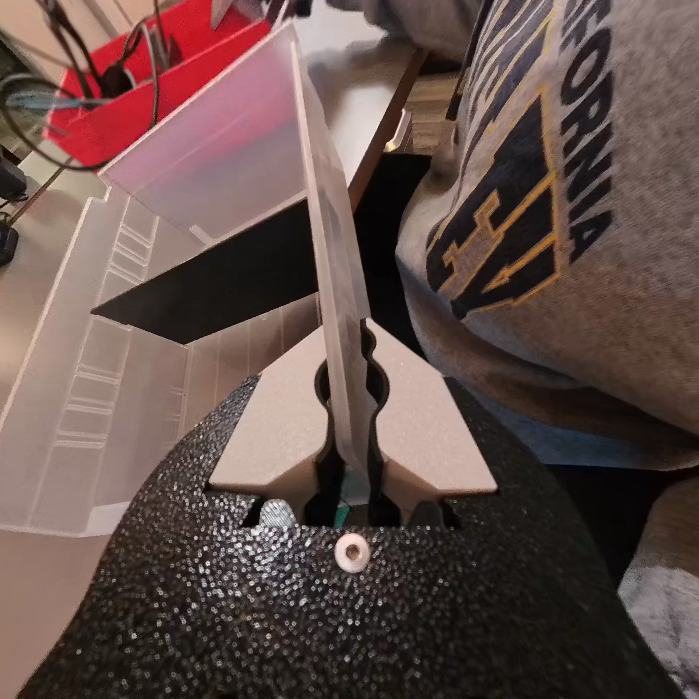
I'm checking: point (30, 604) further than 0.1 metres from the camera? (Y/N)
Y
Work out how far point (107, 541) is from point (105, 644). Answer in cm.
It's about 26.2 centimetres.
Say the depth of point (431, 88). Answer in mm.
That's 1555 millimetres.
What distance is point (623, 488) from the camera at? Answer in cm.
I'd say 23.5 centimetres.
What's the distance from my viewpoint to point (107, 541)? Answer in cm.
Estimated at 22.5 centimetres.
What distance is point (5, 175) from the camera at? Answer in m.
The camera is 0.511 metres from point (5, 175).
